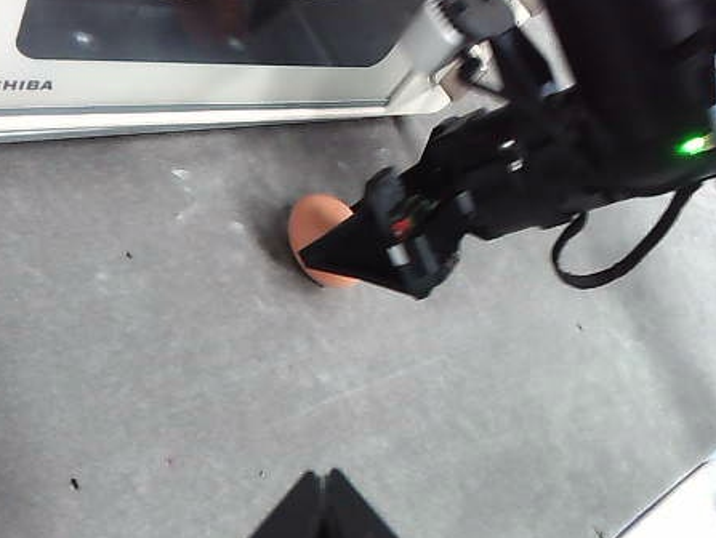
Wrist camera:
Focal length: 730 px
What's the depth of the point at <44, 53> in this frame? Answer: Approximately 31.2 centimetres
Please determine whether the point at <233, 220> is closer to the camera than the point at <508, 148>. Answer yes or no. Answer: No
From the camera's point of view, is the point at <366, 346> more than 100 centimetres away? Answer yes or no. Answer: No
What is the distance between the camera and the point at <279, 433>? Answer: Approximately 36.5 centimetres
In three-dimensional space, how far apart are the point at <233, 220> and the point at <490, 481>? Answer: Approximately 21.6 centimetres
